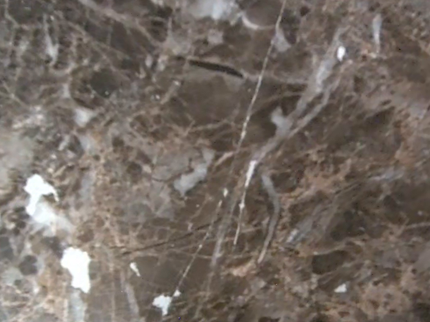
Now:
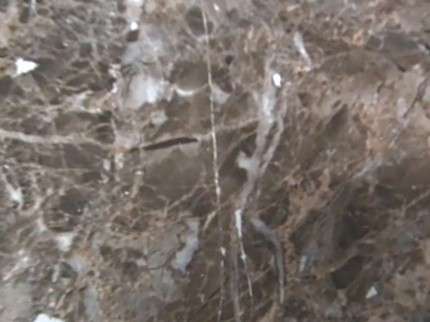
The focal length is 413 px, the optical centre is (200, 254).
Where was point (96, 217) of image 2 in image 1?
[120, 107]
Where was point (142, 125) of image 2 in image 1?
[196, 37]
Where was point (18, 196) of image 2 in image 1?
[54, 52]
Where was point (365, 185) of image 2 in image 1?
[377, 190]
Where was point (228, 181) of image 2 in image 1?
[256, 129]
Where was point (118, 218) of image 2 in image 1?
[140, 118]
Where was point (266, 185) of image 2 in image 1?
[289, 149]
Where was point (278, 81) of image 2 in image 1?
[341, 54]
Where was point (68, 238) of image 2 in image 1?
[86, 115]
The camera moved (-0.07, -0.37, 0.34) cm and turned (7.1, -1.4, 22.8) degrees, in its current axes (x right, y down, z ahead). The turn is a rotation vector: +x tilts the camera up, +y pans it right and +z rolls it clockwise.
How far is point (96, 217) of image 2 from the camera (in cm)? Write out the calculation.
Match in image 1: (120, 107)
Lens distortion: small, but non-square pixels can throw off triangulation
Estimated depth ~ 12.9 cm
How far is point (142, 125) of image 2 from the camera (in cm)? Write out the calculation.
Match in image 1: (196, 37)
Lens distortion: small, but non-square pixels can throw off triangulation
Estimated depth ~ 13.2 cm
